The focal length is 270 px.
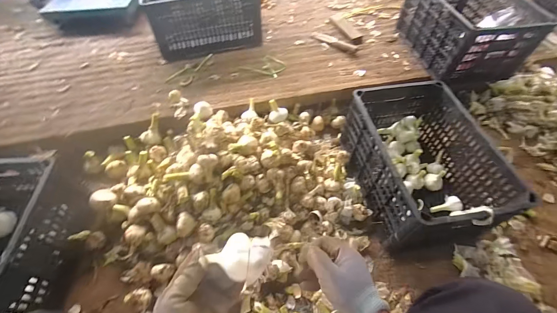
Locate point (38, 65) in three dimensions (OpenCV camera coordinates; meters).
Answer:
(-1.052, -0.399, 1.167)

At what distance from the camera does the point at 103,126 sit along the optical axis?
946mm

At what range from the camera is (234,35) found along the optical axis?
3.888ft

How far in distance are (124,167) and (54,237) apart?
27.0 centimetres

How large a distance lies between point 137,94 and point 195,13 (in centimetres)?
40.0

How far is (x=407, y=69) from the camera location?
3.517ft

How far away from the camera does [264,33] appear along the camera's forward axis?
1266 mm

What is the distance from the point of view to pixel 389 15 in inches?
53.00

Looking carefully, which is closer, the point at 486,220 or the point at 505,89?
the point at 486,220

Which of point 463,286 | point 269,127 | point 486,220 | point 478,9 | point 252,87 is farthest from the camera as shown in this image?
point 478,9

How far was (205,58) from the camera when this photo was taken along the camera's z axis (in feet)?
3.791

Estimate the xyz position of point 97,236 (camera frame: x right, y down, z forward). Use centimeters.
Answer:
(-52.6, 23.1, 77.4)

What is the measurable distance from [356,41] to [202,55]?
0.693 meters

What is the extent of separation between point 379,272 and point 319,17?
1.208 metres

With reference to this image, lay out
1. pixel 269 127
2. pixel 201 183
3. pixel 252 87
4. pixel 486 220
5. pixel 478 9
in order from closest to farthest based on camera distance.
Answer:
pixel 486 220 < pixel 201 183 < pixel 269 127 < pixel 252 87 < pixel 478 9

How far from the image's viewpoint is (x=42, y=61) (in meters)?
1.174

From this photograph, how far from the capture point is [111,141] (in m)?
0.932

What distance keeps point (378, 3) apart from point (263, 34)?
2.228 feet

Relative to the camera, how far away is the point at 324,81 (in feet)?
3.409

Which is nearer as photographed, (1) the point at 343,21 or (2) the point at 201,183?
(2) the point at 201,183

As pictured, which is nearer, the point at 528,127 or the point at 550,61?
the point at 528,127

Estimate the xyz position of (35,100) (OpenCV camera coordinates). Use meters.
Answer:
(-0.952, -0.219, 1.043)

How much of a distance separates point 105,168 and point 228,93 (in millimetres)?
487
